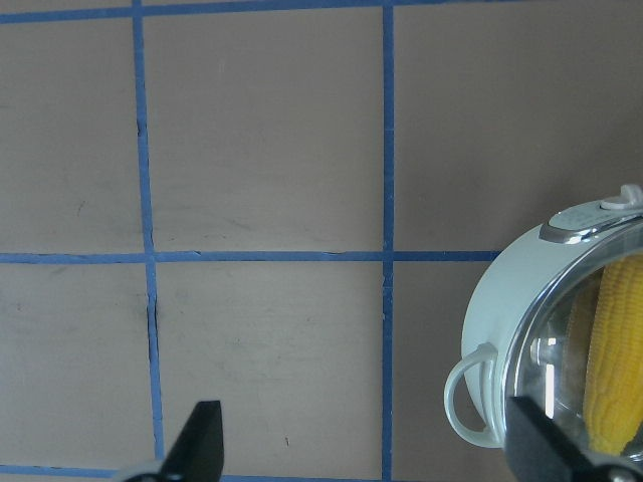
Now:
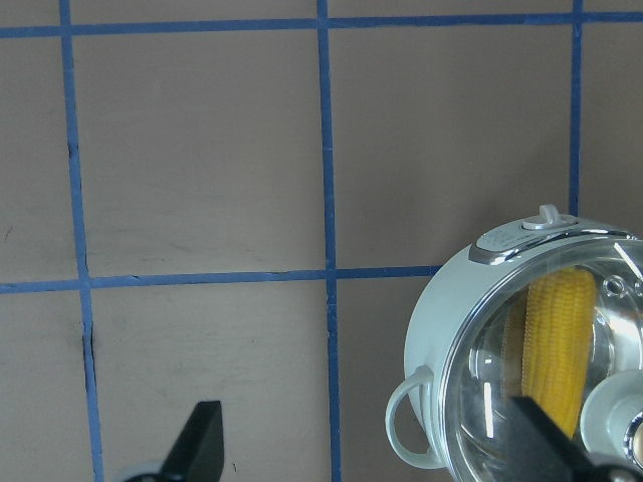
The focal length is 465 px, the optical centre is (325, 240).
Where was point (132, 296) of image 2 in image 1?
[193, 271]
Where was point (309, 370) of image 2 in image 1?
[364, 350]
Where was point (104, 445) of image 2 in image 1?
[164, 413]
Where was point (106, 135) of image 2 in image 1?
[173, 113]
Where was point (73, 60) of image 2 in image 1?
[144, 41]
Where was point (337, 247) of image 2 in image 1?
[395, 228]
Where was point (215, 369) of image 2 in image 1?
[271, 344]
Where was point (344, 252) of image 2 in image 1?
[402, 234]
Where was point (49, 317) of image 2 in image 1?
[116, 288]
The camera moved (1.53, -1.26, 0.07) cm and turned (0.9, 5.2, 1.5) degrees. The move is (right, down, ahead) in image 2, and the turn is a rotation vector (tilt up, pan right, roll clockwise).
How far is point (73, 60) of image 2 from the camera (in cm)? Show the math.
Same point in image 1: (144, 41)
Lens distortion: small
With the camera's turn undone = (144, 41) rotated by (-0.9, -5.2, -1.5) degrees = (90, 47)
Shift in x = 90 - 73 = 17 px
Pixels from centre = 90 - 325 = -235 px
Depth = (focal length * move right - pixels from centre * move ahead) / shift = (465 * 1.53 - (-235) * 0.07) / 17 = (711.45 - (-16.45)) / 17 = 727.9 / 17 = 42.8 cm
